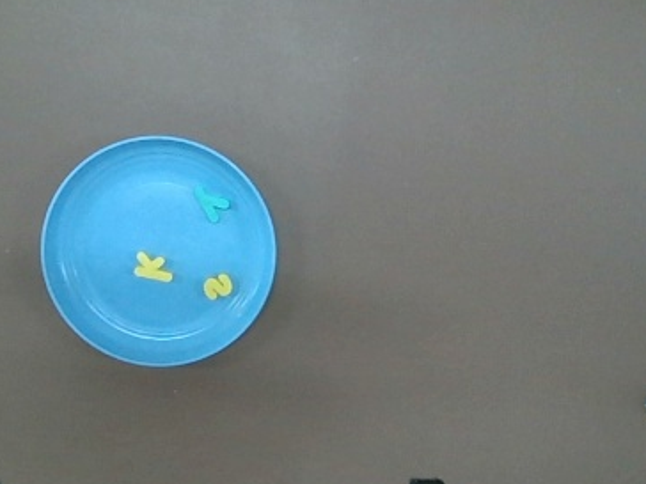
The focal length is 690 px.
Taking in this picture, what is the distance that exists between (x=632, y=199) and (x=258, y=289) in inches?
13.69

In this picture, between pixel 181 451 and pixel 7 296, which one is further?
pixel 181 451

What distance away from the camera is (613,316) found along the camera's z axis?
2.178 feet

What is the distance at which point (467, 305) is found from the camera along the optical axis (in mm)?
643

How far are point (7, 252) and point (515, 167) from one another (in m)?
0.454

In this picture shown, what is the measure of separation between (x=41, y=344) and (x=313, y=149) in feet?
0.976

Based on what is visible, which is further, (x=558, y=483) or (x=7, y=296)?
(x=558, y=483)

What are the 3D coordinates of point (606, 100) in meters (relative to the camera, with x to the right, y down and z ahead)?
(0.247, -0.125, 0.632)

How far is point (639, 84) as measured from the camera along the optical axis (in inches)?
24.95

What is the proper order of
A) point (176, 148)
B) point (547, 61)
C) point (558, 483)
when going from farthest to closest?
point (558, 483)
point (547, 61)
point (176, 148)

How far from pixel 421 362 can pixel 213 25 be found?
0.353 meters

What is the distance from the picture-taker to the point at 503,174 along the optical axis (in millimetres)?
629

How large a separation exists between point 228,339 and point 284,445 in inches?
4.93

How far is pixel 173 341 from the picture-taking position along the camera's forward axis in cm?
59.8

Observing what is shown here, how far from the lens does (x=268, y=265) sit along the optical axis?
58.6 centimetres

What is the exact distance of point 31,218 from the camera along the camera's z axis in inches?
22.66

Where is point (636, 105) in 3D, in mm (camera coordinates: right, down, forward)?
(275, -121, 636)

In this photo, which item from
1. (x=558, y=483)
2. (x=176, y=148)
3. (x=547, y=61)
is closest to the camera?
(x=176, y=148)

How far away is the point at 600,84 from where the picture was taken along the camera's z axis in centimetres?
62.9

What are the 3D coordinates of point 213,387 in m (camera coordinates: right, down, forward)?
(-0.100, 0.132, 0.621)

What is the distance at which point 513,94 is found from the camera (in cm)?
61.9

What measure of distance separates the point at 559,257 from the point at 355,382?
0.711ft

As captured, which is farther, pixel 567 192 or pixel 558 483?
pixel 558 483
